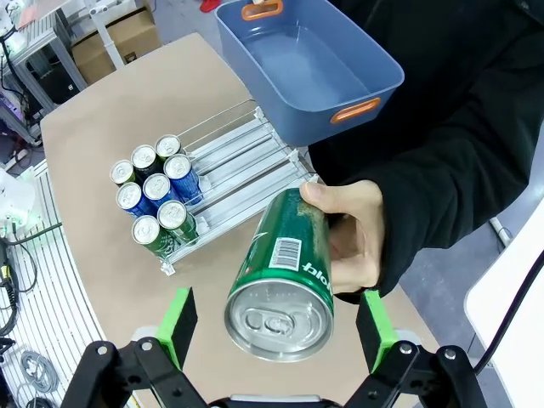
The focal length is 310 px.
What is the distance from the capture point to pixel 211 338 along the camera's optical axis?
56.3 centimetres

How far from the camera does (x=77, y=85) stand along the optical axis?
1.543 m

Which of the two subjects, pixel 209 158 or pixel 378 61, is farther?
pixel 209 158

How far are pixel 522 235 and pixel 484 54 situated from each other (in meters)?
0.574

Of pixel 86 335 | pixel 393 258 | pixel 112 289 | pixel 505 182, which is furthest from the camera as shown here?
pixel 86 335

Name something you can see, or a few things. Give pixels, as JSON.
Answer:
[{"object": "green can", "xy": [285, 264]}]

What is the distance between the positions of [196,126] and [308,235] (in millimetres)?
608

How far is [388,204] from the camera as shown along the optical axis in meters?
0.269

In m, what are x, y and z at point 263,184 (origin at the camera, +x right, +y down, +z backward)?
(-0.019, -0.058, -0.671)

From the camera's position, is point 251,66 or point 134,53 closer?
point 251,66

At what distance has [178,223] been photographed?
1.639 ft

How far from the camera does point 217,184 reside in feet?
2.202

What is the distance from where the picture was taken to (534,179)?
5.550 ft

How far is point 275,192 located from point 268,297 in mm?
513

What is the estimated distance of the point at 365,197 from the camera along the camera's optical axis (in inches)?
10.32

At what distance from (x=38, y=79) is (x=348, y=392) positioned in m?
2.581

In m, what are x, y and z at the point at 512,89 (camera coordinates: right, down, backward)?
(0.343, -0.173, -0.311)

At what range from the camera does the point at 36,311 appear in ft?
2.242
